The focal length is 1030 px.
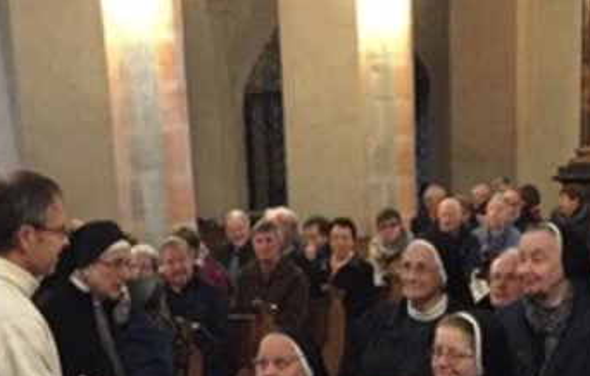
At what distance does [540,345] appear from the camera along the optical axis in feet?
12.9

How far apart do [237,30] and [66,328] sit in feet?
43.5

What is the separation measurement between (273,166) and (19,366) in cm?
1410

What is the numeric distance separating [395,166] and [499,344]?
7549 millimetres

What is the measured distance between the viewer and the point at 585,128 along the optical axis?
956 centimetres

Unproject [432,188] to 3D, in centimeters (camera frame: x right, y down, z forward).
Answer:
(129, 1, 980)

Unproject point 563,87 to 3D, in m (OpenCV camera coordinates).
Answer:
(3.66, -1.38, 14.24)

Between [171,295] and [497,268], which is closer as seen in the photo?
[497,268]

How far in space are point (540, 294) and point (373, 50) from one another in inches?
287

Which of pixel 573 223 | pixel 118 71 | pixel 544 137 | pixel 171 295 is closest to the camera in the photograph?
pixel 171 295

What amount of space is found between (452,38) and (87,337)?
37.2 ft

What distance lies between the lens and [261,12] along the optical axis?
1667 cm

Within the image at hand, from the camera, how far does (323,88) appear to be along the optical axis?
1136 centimetres

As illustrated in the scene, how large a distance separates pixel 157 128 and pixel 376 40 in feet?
8.33

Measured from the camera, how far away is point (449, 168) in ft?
51.3

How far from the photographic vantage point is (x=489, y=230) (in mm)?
7771

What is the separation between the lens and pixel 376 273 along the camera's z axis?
833 centimetres

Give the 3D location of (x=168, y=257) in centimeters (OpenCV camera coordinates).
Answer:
(-81, 45, 654)

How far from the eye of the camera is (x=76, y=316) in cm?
388

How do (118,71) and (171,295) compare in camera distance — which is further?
(118,71)

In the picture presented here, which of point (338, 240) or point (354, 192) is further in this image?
point (354, 192)

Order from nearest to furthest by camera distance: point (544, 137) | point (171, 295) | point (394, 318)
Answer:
point (394, 318) → point (171, 295) → point (544, 137)

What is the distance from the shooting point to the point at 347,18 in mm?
11155
